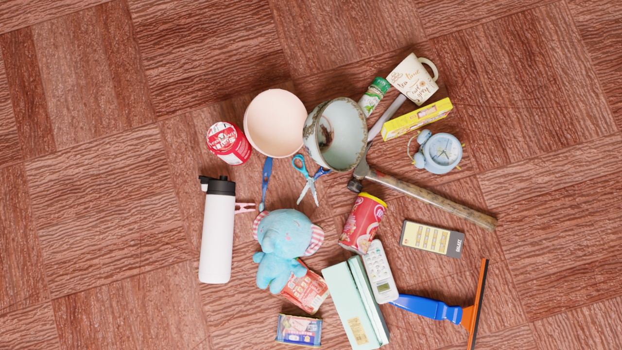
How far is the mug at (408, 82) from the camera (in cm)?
100.9
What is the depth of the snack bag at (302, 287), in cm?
97.1
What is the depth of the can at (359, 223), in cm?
95.6
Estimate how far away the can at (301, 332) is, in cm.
94.7
